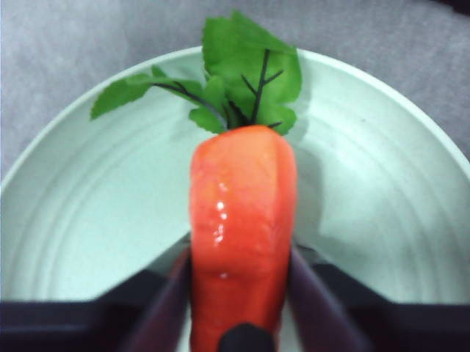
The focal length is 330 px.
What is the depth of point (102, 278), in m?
0.149
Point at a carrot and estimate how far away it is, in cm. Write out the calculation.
Position in the image: (244, 172)
Endpoints: (192, 238), (290, 238)
Size in pixels = 290 - 192 = 98 px
Real size: about 3.2 cm
Depth = focal length * real size / size in pixels = 330 * 3.2 / 98 = 10.8 cm
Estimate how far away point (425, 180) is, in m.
0.127
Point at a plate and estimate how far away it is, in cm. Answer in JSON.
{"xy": [95, 193], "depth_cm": 16.5}
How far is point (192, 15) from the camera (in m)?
0.193
